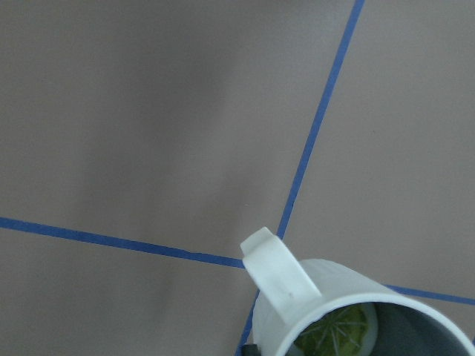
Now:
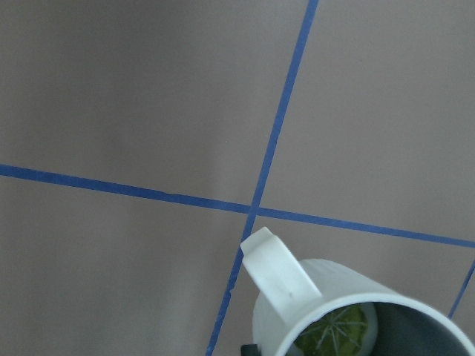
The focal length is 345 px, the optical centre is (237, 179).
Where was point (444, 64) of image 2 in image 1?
[453, 135]
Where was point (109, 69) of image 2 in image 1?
[144, 141]
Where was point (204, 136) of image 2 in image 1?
[226, 200]
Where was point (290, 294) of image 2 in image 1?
moved
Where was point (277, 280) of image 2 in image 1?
moved
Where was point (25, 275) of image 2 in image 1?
[53, 325]
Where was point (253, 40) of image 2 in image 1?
[275, 115]
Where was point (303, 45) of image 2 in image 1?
[321, 119]
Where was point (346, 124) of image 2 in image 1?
[359, 190]
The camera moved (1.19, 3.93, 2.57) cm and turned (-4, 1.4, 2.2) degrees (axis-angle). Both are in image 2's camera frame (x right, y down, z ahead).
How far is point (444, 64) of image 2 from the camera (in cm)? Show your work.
Match in image 1: (453, 135)
Lens distortion: small
Corrected for the turn = (453, 135) rotated by (4, -1.4, -2.2) degrees = (442, 103)
Parallax in y = 103 - 64 = 39 px
Pixels from centre = 103 - 179 = -76 px
Depth = (focal length * move down - pixels from centre * move ahead) / parallax = (345 * 3.93 - (-76) * 2.57) / 39 = (1355.85 - (-195.32)) / 39 = 1551.17 / 39 = 39.8 cm
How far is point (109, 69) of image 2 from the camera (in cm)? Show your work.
Match in image 1: (144, 141)
Lens distortion: small
Corrected for the turn = (144, 141) rotated by (4, -1.4, -2.2) degrees = (132, 120)
Parallax in y = 120 - 69 = 51 px
Pixels from centre = 120 - 179 = -59 px
Depth = (focal length * move down - pixels from centre * move ahead) / parallax = (345 * 3.93 - (-59) * 2.57) / 51 = (1355.85 - (-151.63)) / 51 = 1507.48 / 51 = 29.6 cm
